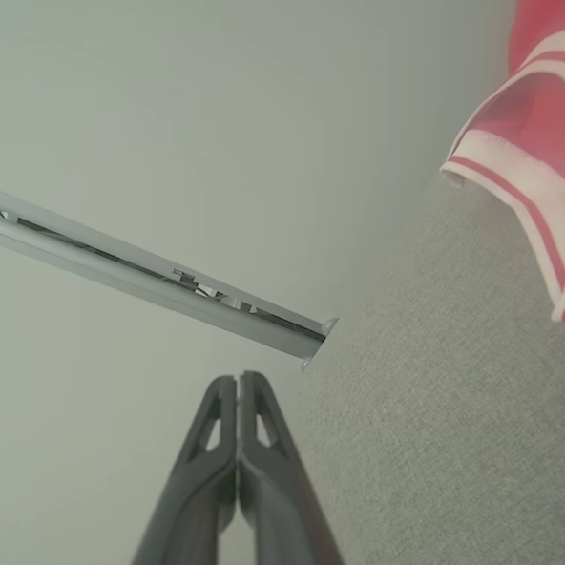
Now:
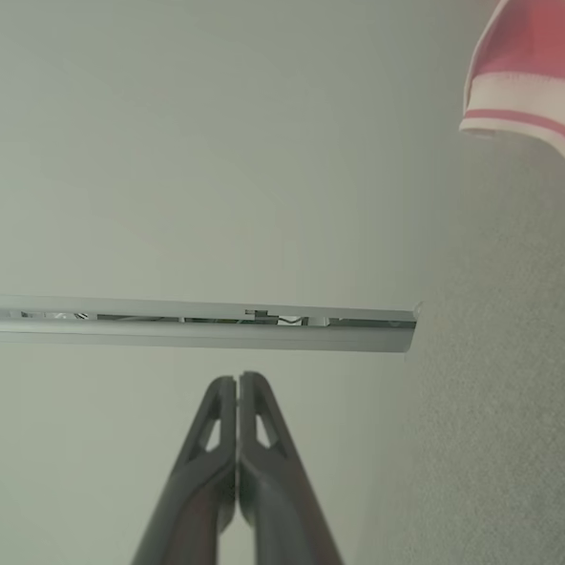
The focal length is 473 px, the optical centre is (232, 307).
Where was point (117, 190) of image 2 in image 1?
[87, 106]
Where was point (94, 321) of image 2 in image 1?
[14, 223]
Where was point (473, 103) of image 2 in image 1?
[459, 151]
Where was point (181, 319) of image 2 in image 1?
[108, 255]
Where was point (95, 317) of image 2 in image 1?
[15, 219]
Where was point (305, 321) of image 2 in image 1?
[219, 297]
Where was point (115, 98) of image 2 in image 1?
[117, 13]
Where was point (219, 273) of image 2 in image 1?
[160, 226]
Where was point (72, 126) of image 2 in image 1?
[62, 22]
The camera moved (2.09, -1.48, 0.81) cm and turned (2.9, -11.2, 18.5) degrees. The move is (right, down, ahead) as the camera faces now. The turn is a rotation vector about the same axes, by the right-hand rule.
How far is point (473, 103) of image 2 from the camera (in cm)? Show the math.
Same point in image 1: (459, 151)
Lens distortion: small
Without the rotation = (459, 151) rotated by (-2.9, 11.2, -18.5) degrees = (511, 76)
Parallax in x = 511 − 473 = 38 px
Pixels from centre = 511 − 232 = 279 px
Depth = (focal length × move right − pixels from centre × move ahead) ÷ parallax = (473 × 2.09 − 279 × 0.81) ÷ 38 = (988.57 − 225.99) ÷ 38 = 762.58 ÷ 38 = 20.1 cm
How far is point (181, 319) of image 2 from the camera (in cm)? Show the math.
Same point in image 1: (108, 255)
Lens distortion: small
Without the rotation = (108, 255) rotated by (-2.9, 11.2, -18.5) degrees = (196, 306)
Parallax in x = 196 − 181 = 15 px
Pixels from centre = 196 − 232 = -36 px
Depth = (focal length × move right − pixels from centre × move ahead) ÷ parallax = (473 × 2.09 − (-36) × 0.81) ÷ 15 = (988.57 − (-29.16)) ÷ 15 = 1017.73 ÷ 15 = 67.8 cm
